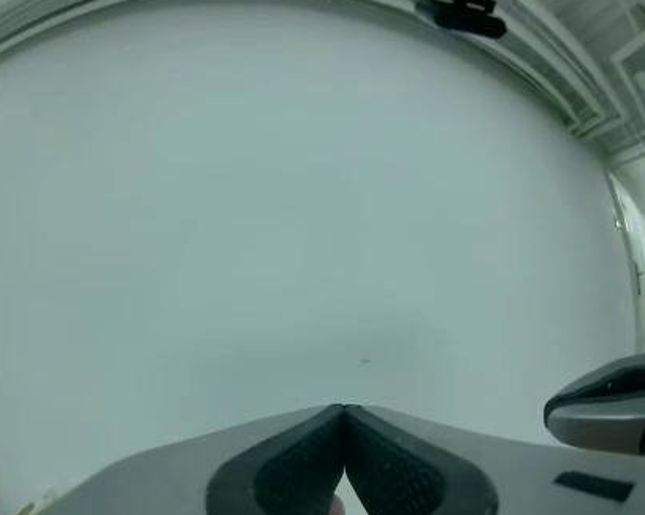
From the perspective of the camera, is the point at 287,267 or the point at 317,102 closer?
the point at 287,267

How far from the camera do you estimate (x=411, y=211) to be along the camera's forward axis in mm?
650

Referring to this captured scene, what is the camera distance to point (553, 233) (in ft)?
2.684

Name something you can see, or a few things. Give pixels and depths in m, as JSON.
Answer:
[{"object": "plain pale wall", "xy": [252, 222], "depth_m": 0.548}]

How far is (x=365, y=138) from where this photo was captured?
0.685 m

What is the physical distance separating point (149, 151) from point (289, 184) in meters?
0.385

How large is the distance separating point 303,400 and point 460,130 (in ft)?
3.465

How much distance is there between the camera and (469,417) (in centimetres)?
52.4

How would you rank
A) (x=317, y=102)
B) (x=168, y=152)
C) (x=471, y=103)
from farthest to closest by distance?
(x=471, y=103) > (x=317, y=102) > (x=168, y=152)

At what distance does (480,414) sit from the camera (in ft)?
1.748

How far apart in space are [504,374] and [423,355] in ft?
1.130

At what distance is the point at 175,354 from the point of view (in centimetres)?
43.7

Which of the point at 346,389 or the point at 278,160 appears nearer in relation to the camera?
the point at 346,389

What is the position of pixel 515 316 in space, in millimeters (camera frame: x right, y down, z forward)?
(654, 181, 648)

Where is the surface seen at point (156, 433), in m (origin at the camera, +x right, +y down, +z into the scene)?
(-0.373, 0.368, 0.377)

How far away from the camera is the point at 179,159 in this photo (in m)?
0.552

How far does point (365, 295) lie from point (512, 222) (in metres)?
0.679

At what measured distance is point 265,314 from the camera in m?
0.499
